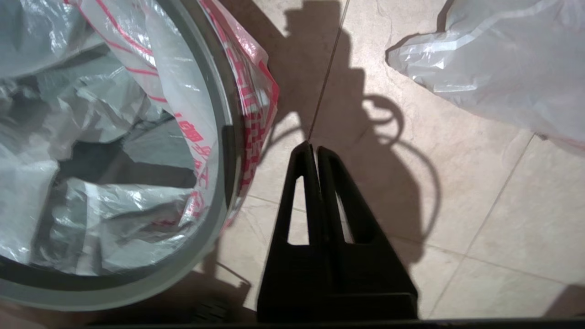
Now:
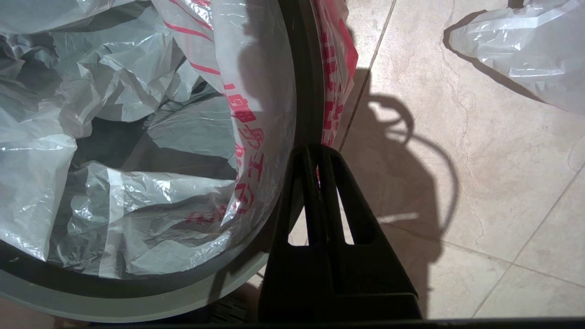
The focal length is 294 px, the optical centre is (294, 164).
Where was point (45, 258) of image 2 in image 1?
[28, 260]
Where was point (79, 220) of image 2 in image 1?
[60, 227]
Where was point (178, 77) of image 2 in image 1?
[148, 101]
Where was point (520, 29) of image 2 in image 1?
[441, 51]
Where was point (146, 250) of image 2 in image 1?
[117, 249]
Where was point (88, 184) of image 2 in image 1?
[68, 197]
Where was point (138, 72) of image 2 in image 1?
[110, 100]
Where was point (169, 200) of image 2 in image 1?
[139, 207]
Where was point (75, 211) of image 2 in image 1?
[56, 219]
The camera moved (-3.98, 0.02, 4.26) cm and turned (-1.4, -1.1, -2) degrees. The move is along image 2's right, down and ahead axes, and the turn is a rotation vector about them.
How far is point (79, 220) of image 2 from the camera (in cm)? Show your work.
Match in image 1: (60, 227)
Lens distortion: small
With the camera's turn undone = (60, 227) rotated by (1.4, 1.1, 2) degrees = (68, 211)
Shift in x = 68 − 79 = -11 px
Pixels from centre = 68 − 294 = -226 px
Depth = (focal length × move right − pixels from centre × move ahead) / shift = (294 × (-3.98) − (-226) × 4.26) / (-11) = (-1170.12 − (-962.76)) / (-11) = -207.36 / (-11) = 18.9 cm
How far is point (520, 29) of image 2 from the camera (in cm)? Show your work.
Match in image 1: (441, 51)
Lens distortion: small
With the camera's turn undone = (441, 51) rotated by (1.4, 1.1, 2) degrees = (454, 47)
Shift in x = 454 − 520 = -66 px
Pixels from centre = 454 − 294 = 160 px
Depth = (focal length × move right − pixels from centre × move ahead) / shift = (294 × (-3.98) − 160 × 4.26) / (-66) = (-1170.12 − 681.6) / (-66) = -1851.72 / (-66) = 28.1 cm
